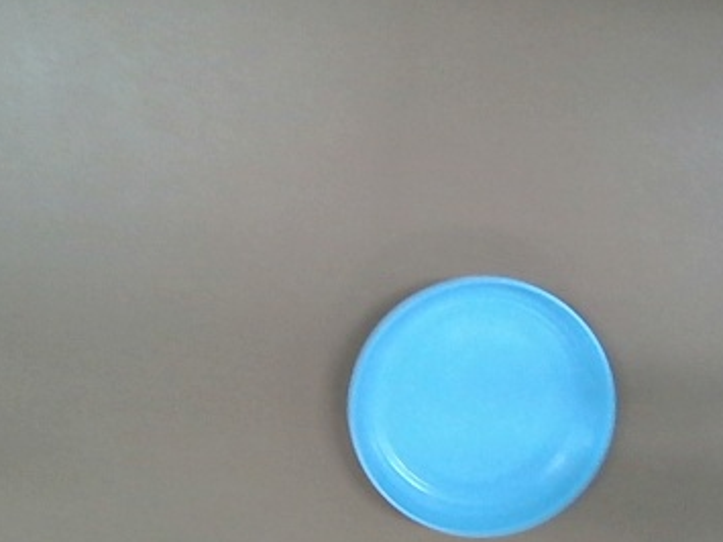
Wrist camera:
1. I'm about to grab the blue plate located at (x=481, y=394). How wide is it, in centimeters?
Looks like 20 centimeters.
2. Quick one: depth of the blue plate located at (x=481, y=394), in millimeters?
598 millimeters from the camera.
